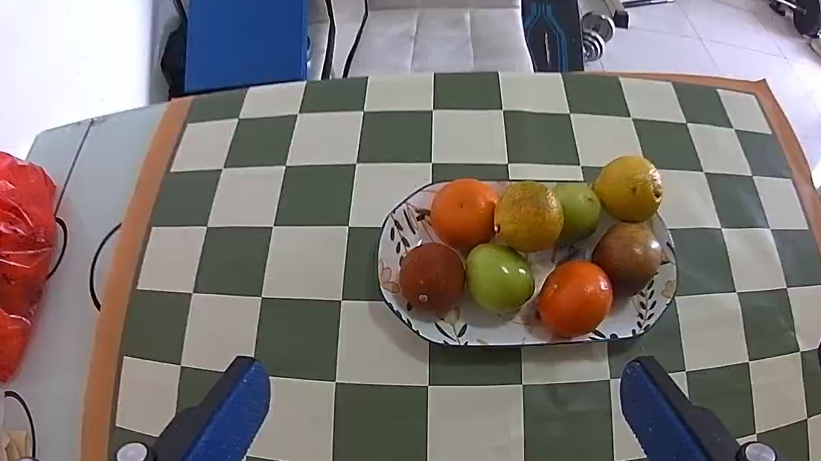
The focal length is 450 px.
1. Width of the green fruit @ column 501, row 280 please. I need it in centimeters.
5.1 cm
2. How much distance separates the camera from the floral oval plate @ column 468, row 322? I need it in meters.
0.372 m
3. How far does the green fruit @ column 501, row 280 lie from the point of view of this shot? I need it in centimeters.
34.1 cm
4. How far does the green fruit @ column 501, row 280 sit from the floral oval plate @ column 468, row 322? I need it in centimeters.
5.5 cm
